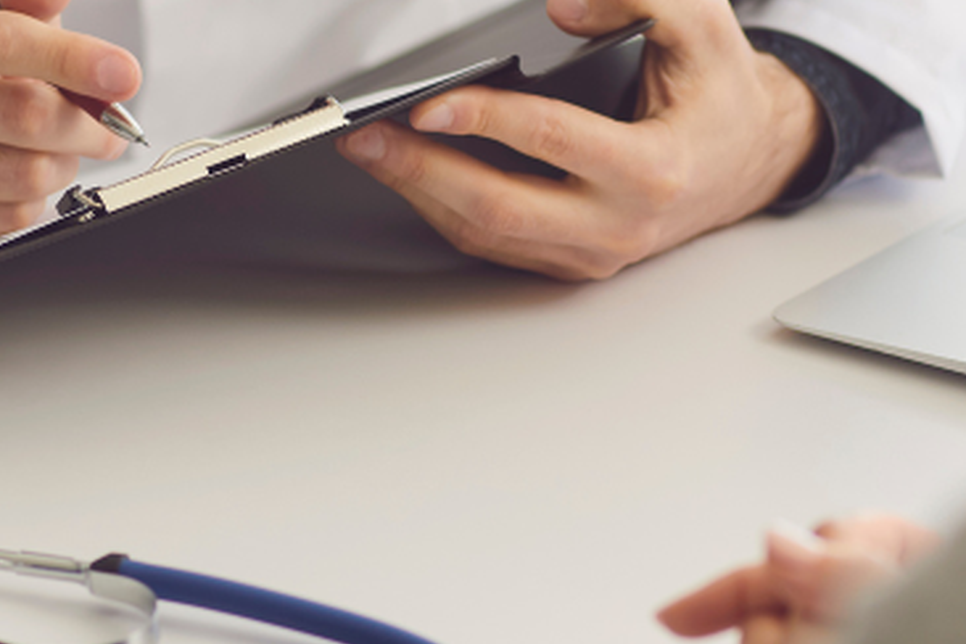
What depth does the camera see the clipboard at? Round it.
84 centimetres

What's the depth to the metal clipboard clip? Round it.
75 centimetres

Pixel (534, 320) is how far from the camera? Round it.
82 centimetres

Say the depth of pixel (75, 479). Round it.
75 centimetres

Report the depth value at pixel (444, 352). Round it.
80 centimetres

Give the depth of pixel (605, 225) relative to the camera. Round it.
83 centimetres

